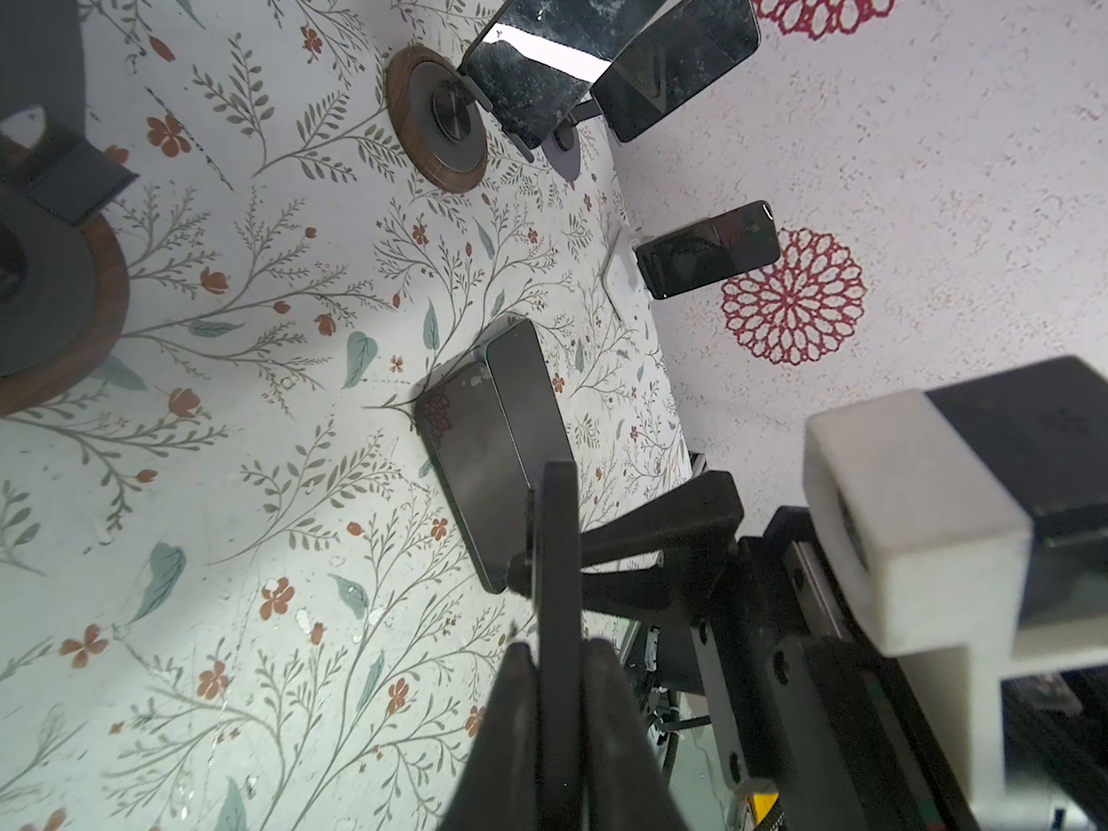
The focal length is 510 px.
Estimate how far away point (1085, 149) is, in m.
0.483
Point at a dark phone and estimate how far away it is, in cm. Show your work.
Location: (724, 246)
Edge pixels: (641, 273), (775, 228)
Size in the image = √((775 − 641)² + (273 − 228)²) = 141 px
True size ≈ 14.8 cm
Depth = focal length × true size ÷ size in the image = 510 × 14.8 ÷ 141 = 53.5 cm
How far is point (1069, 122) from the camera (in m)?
0.481
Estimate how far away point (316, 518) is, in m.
0.261
